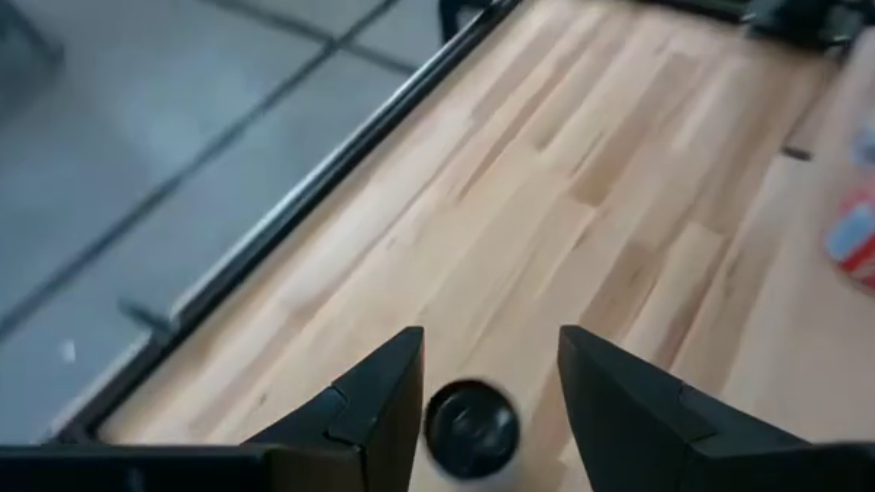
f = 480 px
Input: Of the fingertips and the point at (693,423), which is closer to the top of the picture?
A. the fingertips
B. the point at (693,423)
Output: A. the fingertips
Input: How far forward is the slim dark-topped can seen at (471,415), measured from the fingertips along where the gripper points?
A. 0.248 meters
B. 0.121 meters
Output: B. 0.121 meters
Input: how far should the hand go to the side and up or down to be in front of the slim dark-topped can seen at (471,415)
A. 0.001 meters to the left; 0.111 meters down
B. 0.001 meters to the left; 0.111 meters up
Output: A. 0.001 meters to the left; 0.111 meters down
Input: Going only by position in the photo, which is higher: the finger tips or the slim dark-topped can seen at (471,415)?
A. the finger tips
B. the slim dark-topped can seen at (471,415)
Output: A. the finger tips
